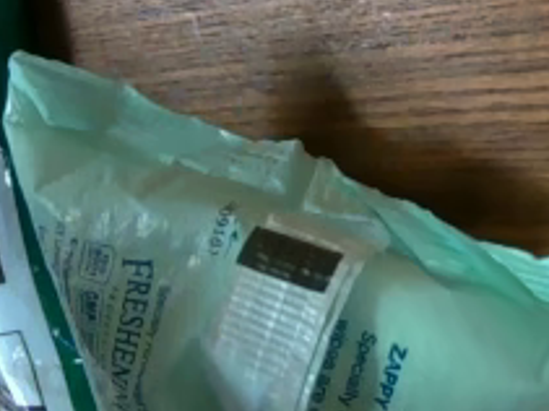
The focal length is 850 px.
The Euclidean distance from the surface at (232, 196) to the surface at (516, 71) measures 3.9 centimeters.
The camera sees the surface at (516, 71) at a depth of 10.3 centimeters.
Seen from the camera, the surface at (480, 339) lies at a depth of 8.1 centimeters.
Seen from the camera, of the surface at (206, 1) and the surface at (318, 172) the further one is the surface at (206, 1).
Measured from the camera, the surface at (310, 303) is 8.7 centimeters away.
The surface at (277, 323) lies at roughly 8.9 centimeters from the camera.
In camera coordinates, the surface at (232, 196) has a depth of 9.5 centimeters.
